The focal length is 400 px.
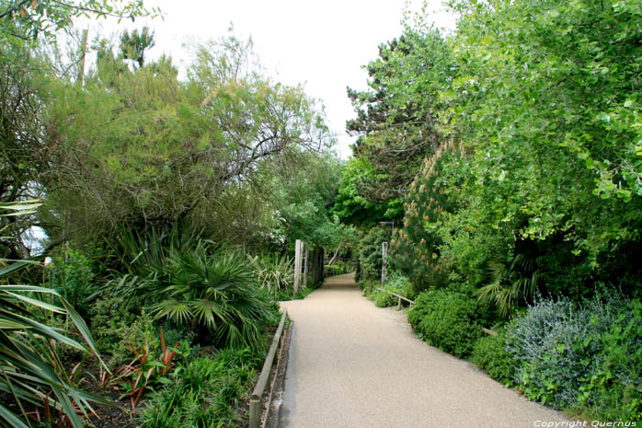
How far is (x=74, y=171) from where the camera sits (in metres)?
4.66

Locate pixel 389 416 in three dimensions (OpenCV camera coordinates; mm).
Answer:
(799, 2363, 4680)

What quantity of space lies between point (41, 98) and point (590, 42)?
18.8ft

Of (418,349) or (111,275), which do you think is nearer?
(111,275)

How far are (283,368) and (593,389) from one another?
4381 mm

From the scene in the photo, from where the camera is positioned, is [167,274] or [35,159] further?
[167,274]

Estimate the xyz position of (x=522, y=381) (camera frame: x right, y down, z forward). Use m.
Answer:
(2.70, 2.24, 5.37)

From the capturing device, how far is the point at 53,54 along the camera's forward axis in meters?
5.68

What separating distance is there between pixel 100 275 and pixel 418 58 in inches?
332

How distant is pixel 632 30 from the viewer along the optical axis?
3272 mm

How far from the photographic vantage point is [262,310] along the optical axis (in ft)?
22.8

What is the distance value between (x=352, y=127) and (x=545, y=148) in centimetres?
1773

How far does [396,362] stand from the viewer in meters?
7.08

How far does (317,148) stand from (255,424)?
5.01 m

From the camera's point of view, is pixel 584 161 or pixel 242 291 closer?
pixel 584 161

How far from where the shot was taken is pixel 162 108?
655 cm

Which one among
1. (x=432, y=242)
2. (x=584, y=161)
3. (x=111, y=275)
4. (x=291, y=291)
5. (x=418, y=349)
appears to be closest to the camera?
(x=584, y=161)

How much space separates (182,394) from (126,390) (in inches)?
23.4

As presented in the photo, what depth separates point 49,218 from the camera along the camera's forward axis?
19.3 feet

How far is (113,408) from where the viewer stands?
3927 mm

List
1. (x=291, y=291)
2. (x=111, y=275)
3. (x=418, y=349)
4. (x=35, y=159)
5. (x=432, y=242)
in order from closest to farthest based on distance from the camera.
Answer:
(x=35, y=159) → (x=111, y=275) → (x=418, y=349) → (x=432, y=242) → (x=291, y=291)

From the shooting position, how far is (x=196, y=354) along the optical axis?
18.5 ft

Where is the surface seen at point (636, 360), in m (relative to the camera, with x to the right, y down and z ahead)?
(3.28, 1.52, 4.17)
